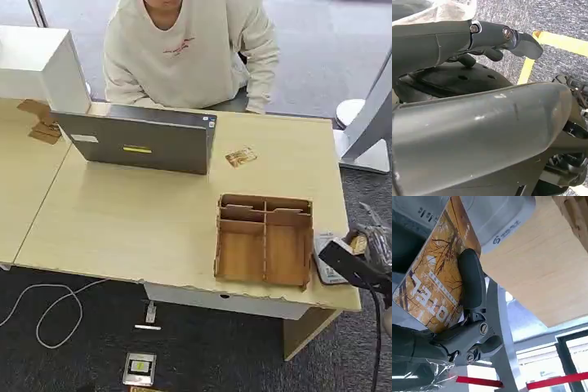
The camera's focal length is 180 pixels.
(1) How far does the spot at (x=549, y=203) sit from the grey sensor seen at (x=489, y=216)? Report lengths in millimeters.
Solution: 80 mm
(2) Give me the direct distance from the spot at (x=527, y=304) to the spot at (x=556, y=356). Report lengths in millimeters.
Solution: 4009 mm
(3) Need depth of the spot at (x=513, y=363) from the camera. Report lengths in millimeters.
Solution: 1291 mm
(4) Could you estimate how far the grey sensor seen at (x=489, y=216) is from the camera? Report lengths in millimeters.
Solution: 168 mm
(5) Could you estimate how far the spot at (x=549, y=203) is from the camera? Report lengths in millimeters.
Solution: 203 mm
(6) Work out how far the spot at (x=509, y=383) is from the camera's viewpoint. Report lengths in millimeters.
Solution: 1137 mm
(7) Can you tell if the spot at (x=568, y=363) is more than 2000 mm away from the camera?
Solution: Yes
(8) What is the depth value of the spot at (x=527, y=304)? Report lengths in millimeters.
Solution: 434 mm
